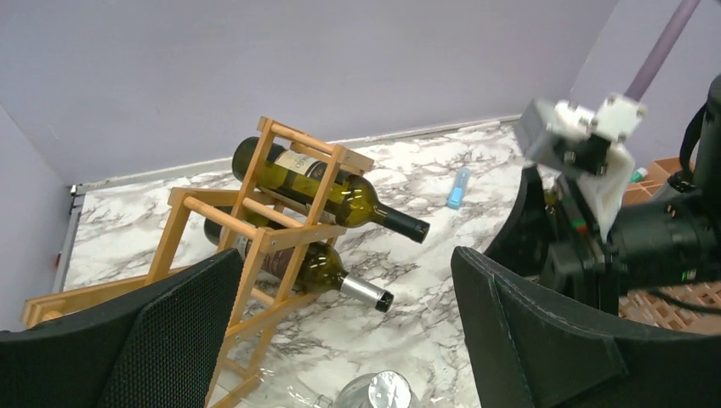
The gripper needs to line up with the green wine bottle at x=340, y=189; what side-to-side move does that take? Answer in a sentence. It comes to 2.2 centimeters to the left.
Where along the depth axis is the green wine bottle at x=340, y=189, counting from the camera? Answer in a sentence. It's 49.6 centimeters away.
